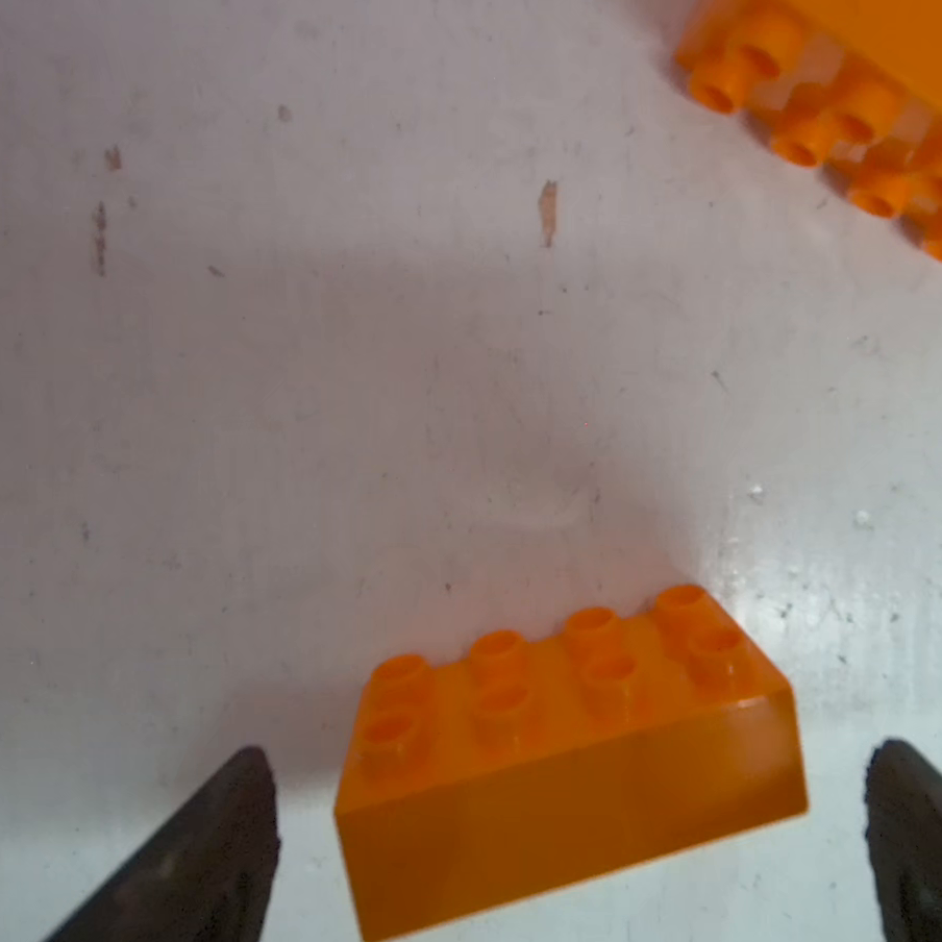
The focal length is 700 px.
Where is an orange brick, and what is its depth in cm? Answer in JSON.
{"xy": [572, 820], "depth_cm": 9.5}
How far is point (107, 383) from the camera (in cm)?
10.9
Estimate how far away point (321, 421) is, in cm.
11.4
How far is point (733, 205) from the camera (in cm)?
12.1
